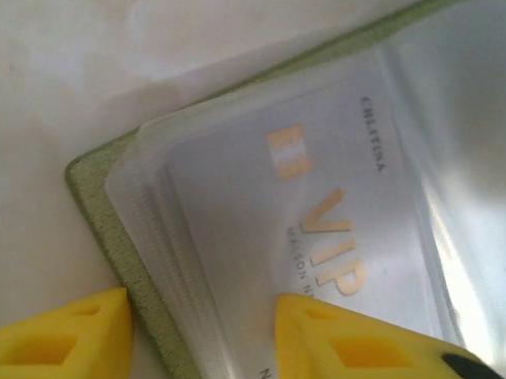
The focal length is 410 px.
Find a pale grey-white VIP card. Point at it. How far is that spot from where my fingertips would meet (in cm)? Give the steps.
Where the fingertips would meet: pixel (203, 312), depth: about 9.4 cm
Pale grey-white VIP card: pixel (295, 197), depth: about 9.5 cm
Forward = object depth - fingertip depth = 9.5 - 9.4 = 0.1 cm
Right of the fingertips: about 2.1 cm
Down from the fingertips: about -2.6 cm
Total distance = sqrt(forward^2 + right^2 + down^2) = sqrt(0.1^2 + 2.1^2 + (-2.6)^2) = 3.3 cm
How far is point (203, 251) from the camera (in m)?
0.094
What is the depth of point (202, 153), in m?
0.093
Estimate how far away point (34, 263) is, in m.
0.090
